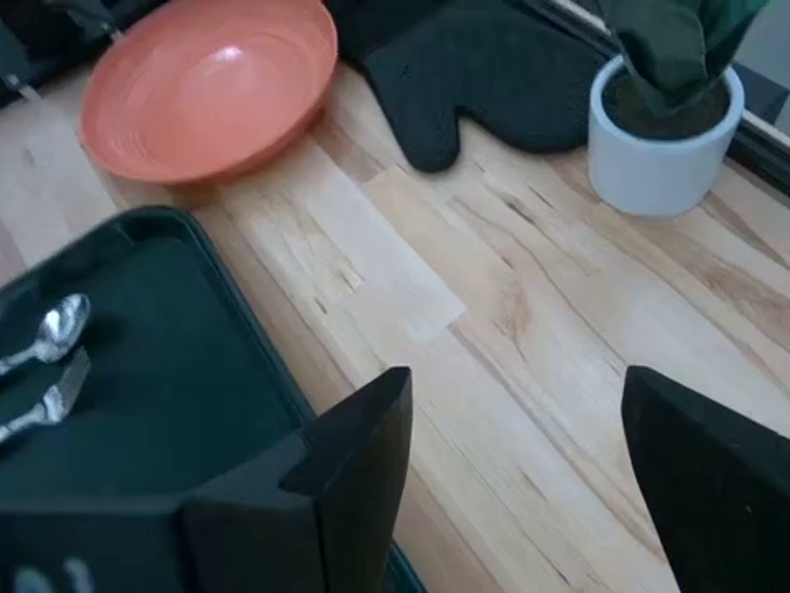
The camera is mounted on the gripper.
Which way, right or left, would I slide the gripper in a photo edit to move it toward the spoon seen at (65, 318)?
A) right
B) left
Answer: B
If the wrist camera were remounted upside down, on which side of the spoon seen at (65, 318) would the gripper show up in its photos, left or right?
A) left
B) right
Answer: A
